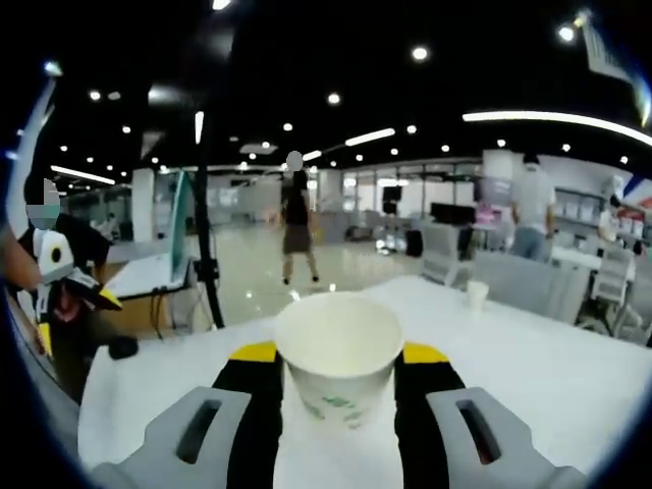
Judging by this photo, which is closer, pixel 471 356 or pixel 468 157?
pixel 471 356

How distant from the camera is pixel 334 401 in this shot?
92 mm

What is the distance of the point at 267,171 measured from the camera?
5619 mm

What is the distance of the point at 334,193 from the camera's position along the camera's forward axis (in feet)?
18.419

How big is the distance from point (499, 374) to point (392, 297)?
0.461m

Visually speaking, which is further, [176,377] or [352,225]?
[352,225]

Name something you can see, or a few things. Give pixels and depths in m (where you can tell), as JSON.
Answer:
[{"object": "worktop", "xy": [541, 357]}, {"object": "small distant white cup", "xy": [475, 294], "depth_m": 0.565}]

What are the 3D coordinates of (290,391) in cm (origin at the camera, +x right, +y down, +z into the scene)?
(-8.1, 25.7, 31.6)

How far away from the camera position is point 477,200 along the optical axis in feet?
7.306

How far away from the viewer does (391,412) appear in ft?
0.883

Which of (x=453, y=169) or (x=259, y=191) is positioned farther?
(x=259, y=191)

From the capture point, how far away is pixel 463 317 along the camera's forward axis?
1.834 ft

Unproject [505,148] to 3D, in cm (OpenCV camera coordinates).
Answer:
(363.8, -214.3, 318.3)

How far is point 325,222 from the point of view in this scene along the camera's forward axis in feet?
17.961

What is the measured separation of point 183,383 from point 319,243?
17.551 ft

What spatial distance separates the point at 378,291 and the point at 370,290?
0.031 m

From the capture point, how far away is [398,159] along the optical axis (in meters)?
5.366

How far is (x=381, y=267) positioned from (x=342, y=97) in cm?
302.6
